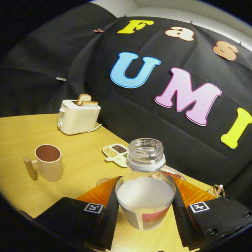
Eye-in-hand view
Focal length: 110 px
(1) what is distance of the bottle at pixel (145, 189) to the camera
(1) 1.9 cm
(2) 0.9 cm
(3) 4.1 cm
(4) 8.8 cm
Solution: 4
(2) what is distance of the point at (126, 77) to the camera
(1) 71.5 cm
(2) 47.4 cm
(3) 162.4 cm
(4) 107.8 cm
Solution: 1
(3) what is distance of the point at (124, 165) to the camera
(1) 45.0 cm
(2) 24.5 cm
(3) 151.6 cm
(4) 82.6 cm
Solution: 1
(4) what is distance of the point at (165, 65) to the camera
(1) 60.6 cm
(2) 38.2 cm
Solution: 1
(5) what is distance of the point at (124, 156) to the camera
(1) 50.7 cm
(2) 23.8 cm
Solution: 1
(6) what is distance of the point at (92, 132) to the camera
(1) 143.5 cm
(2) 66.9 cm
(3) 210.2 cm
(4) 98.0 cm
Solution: 2
